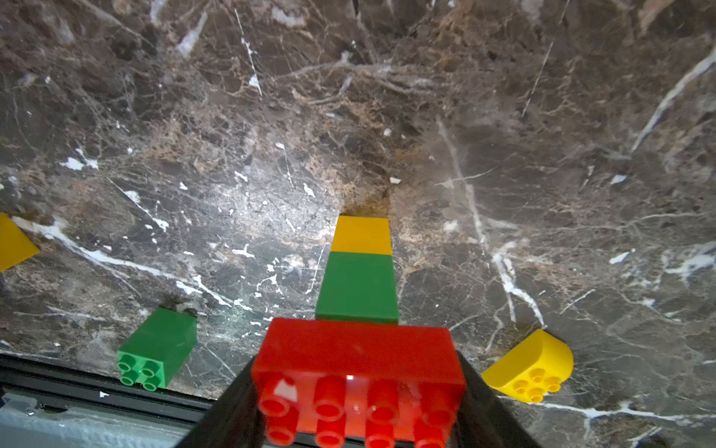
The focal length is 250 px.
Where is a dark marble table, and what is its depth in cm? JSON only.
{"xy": [503, 117], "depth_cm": 13.1}
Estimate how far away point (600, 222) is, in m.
0.153
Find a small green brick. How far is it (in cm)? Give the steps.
Location: (156, 347)
Edge pixels: (134, 332), (180, 366)
Apparent span = √((180 - 134)² + (366 - 332)²) = 57 px
Actual span ≈ 4.1 cm
Distance from the camera = focal length · actual span / apparent span = 250 · 4.1 / 57 = 18.0 cm
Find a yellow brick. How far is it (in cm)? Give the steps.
Location: (362, 234)
Edge pixels: (334, 233), (390, 237)
Apparent span = √((390 - 334)² + (237 - 233)²) = 56 px
Actual span ≈ 3.1 cm
Distance from the camera = focal length · actual span / apparent span = 250 · 3.1 / 56 = 13.8 cm
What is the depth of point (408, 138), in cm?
13.8
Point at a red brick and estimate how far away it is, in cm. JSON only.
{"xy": [358, 361], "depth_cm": 7.6}
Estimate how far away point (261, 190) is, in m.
0.156
